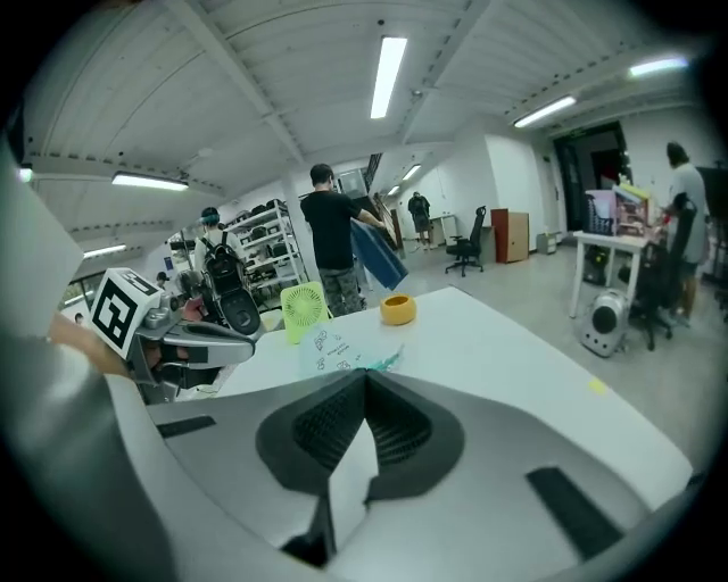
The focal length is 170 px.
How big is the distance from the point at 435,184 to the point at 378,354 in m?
5.238

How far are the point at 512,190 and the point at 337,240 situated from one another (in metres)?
3.434

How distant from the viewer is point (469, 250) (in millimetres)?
2648

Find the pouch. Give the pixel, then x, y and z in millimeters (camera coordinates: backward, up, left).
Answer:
(329, 347), at (-339, -119, 75)

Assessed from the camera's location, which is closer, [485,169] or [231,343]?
[231,343]

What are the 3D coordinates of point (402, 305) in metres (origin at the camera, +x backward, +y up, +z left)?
(-0.429, -0.040, -0.091)

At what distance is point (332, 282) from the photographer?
5.222 ft

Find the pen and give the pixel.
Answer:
(383, 362)

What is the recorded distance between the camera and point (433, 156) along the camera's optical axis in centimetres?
371.8

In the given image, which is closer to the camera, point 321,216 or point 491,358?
point 491,358

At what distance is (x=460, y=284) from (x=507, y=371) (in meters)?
2.461

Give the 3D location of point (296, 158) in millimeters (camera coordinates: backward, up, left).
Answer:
(-2577, 2383, 1264)

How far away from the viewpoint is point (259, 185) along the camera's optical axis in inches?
119.31

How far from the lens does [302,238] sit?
3398 millimetres

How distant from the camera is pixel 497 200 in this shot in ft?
8.037

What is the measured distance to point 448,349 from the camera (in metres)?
0.308

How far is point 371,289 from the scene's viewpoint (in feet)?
10.158

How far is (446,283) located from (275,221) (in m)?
3.251

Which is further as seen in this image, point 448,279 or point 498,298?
point 448,279
